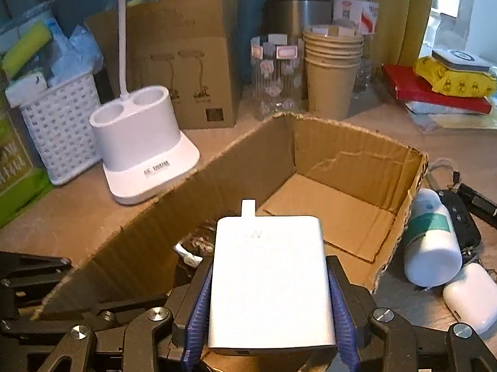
Input: Which side edge of the frame is the cardboard box near (345, 161) closest to: left or right?
Output: right
Input: If you swept your gaze across the photo from one side edge to the other, which edge, right or left, should you start from to reach the cardboard box near (345, 161) as early as possible?
Output: right
